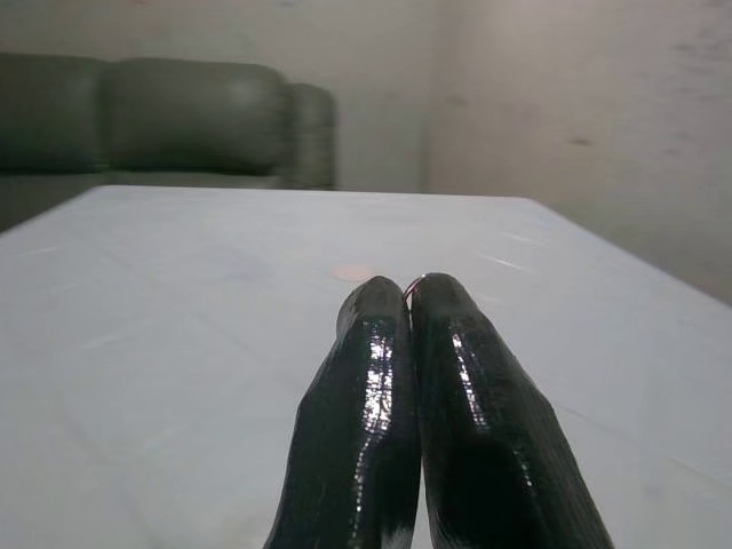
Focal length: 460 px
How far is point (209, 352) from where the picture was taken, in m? 0.30 m
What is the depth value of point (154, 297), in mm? 378 mm
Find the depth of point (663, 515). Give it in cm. 20 cm
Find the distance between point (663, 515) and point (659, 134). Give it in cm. 76 cm
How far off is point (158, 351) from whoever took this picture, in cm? 30 cm
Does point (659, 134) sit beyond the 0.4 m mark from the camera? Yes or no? yes
